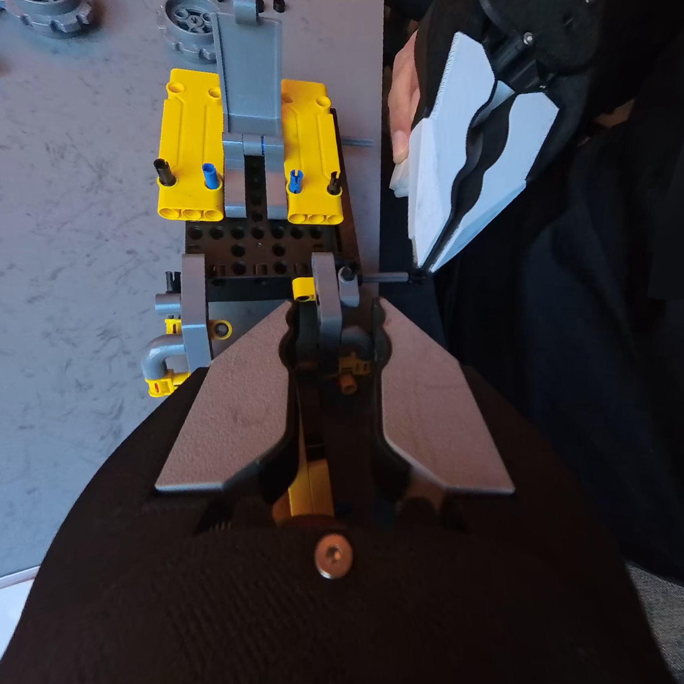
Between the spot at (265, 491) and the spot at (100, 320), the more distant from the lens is the spot at (100, 320).
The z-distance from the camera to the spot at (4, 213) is 133 mm.
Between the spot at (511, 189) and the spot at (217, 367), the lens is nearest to the spot at (217, 367).
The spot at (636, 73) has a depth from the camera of 241 mm.
